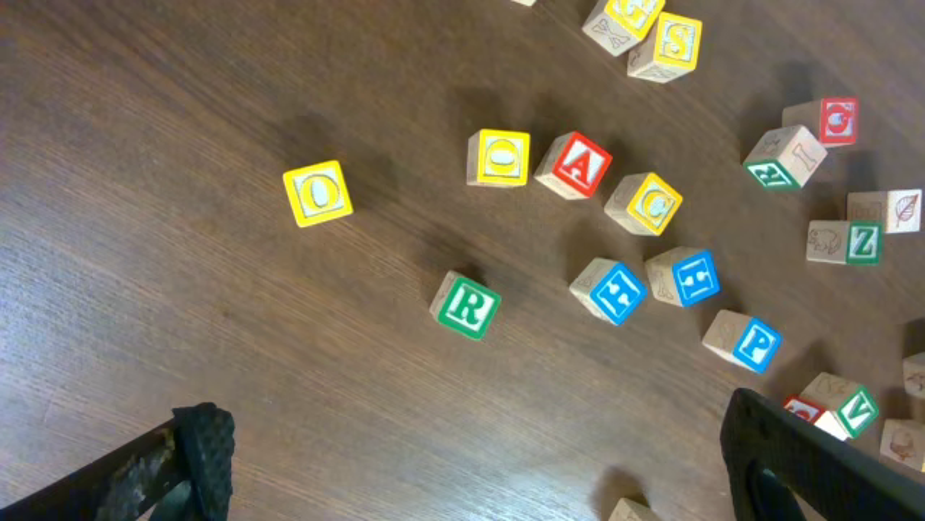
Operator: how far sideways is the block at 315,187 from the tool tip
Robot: 8 cm to the left
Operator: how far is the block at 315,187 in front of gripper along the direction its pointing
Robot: 17 cm
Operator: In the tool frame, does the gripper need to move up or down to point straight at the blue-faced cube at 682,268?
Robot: down
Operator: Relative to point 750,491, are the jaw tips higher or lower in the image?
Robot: higher
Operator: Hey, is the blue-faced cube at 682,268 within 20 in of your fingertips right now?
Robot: yes
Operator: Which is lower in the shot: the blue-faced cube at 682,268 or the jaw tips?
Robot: the jaw tips
